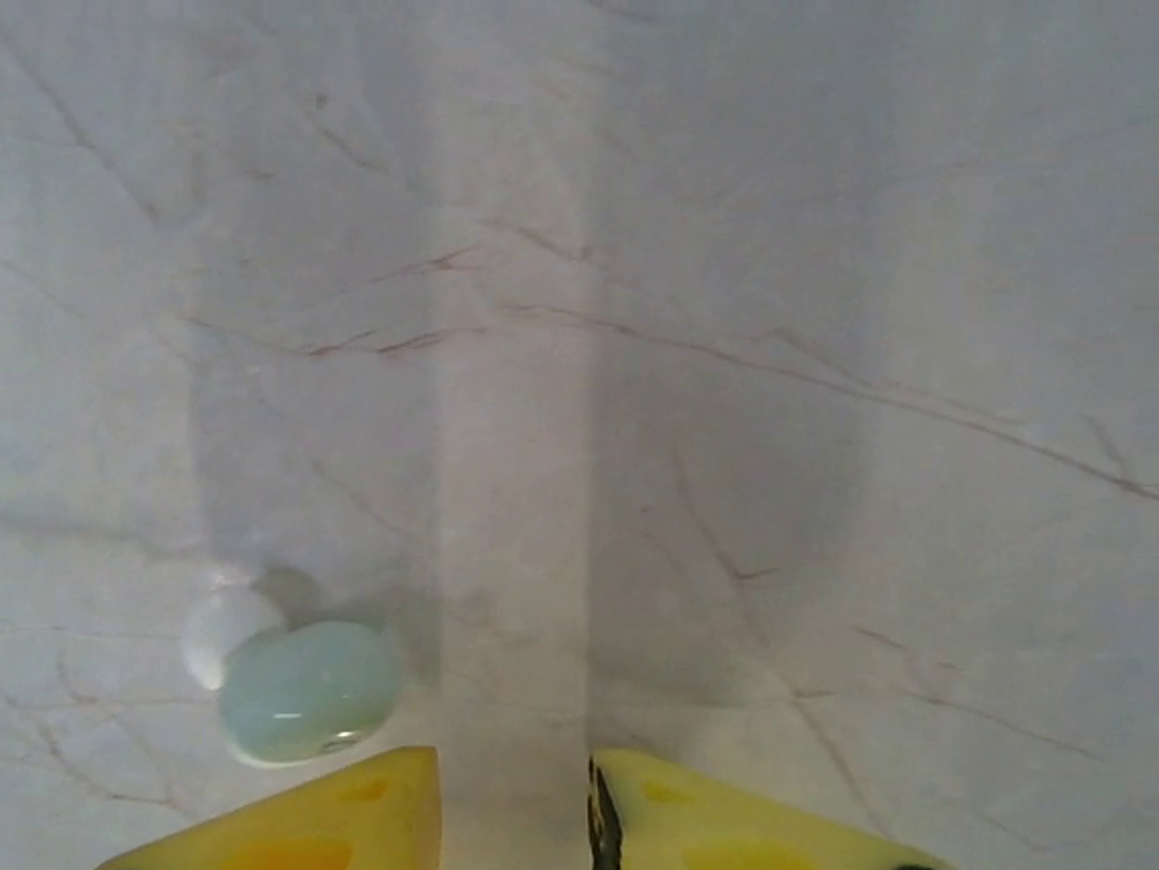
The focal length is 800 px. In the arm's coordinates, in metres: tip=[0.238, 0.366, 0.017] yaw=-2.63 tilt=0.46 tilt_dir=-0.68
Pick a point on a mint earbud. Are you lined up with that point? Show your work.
Mint earbud: pixel (308, 690)
Spot straight below the gripper: (519, 778)
Offset right in the picture ≈ -0.026 m
Offset up in the picture ≈ 0.010 m
Picture right, in the arm's axes = (cos(yaw), sin(yaw)) = (cos(-2.63), sin(-2.63)) = (-0.872, -0.490)
Picture up, in the arm's axes = (-sin(yaw), cos(yaw)) = (0.490, -0.872)
Move = offset right * picture right + offset up * picture up = -0.026 * (-0.872, -0.490) + 0.010 * (0.490, -0.872) = (0.028, 0.004) m
Target = tip + move = (0.238, 0.366) + (0.028, 0.004) = (0.266, 0.370) m
Length of the move = sqrt(0.028^2 + 0.004^2) = 0.028 m
Lined up (within 0.02 m)? 0.028 >= 0.02, so no
